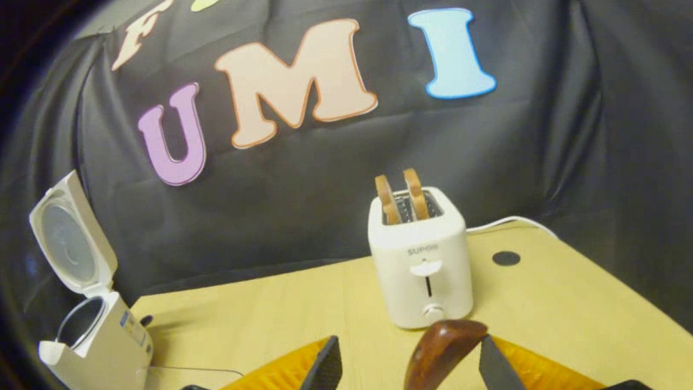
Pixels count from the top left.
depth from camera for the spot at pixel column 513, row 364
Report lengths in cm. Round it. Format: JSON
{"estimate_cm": 8}

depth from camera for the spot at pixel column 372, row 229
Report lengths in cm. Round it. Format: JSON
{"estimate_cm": 35}

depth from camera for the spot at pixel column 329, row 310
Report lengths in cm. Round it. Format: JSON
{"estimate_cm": 43}

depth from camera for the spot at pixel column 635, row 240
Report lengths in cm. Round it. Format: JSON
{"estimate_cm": 40}

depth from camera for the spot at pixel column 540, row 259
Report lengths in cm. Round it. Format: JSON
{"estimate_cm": 39}

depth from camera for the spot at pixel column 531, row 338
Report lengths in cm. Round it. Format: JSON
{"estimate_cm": 24}

